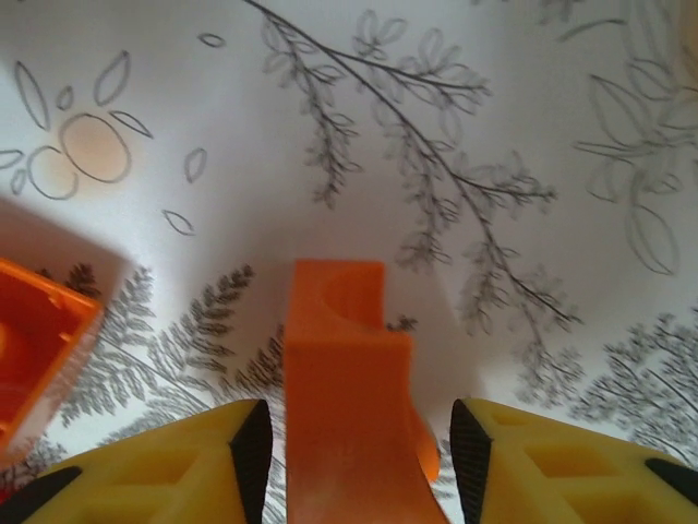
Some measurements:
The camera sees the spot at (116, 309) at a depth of 4 inches.
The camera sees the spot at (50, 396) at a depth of 3 inches.
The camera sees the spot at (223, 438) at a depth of 3 inches.
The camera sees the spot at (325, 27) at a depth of 3 inches.
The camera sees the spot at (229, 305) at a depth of 4 inches.
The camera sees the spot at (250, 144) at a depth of 3 inches.
